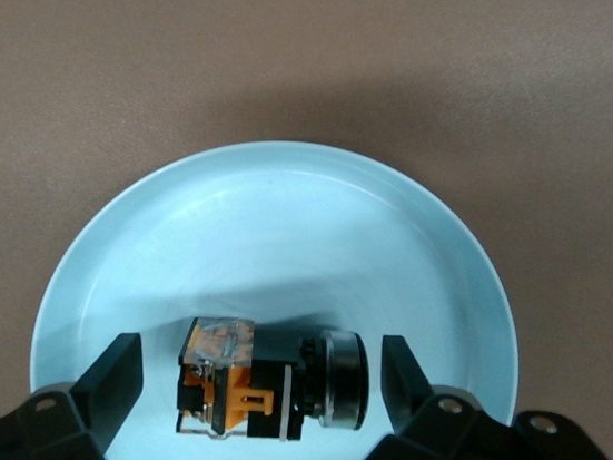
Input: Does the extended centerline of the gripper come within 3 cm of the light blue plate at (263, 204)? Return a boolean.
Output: False
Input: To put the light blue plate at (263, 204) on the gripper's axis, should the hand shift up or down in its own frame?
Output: up
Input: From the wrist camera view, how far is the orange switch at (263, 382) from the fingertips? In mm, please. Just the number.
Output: 14
